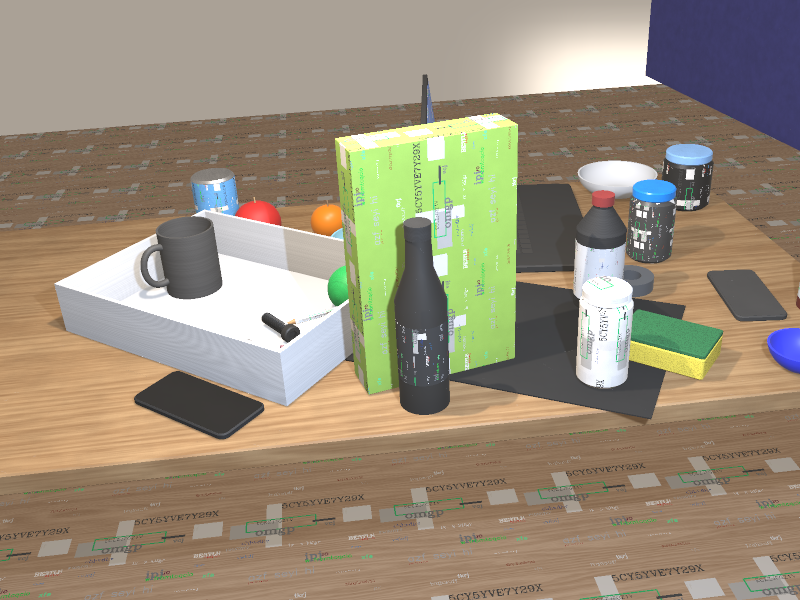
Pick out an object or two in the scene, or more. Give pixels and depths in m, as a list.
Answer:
- phone (199,404): 1.054 m

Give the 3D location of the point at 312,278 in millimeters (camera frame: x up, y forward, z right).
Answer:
(33, 1352, -135)

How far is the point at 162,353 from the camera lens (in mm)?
1145

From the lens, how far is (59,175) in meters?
4.75

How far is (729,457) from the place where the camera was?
7.788 ft

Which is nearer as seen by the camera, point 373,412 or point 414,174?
point 414,174

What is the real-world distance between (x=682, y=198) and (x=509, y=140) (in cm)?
63.8

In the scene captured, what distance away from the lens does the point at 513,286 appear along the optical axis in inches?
42.31

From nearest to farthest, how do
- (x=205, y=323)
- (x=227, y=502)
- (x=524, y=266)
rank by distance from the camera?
(x=205, y=323) → (x=524, y=266) → (x=227, y=502)

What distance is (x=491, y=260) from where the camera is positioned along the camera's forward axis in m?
1.05

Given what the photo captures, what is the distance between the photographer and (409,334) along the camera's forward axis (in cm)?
98.0

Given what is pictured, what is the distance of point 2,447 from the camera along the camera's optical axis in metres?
1.01

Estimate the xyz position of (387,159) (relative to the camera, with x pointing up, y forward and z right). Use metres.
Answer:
(0.151, 0.942, -0.013)

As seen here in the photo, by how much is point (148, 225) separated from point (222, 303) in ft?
1.25

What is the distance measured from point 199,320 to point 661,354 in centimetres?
63.2

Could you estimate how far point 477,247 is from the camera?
1032mm

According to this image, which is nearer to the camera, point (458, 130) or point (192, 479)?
point (458, 130)

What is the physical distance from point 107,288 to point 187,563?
106.1 centimetres
